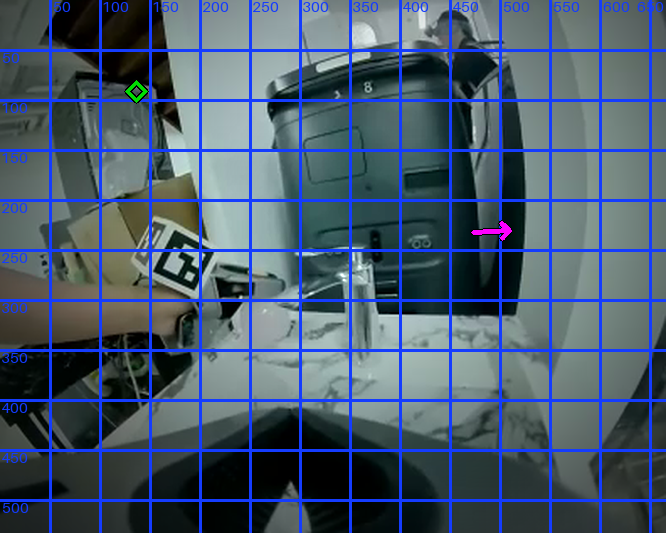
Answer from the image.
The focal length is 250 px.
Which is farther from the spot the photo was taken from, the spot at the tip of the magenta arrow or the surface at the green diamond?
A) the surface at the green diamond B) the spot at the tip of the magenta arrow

A)

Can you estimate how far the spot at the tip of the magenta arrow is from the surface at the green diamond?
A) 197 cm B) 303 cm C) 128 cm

A)

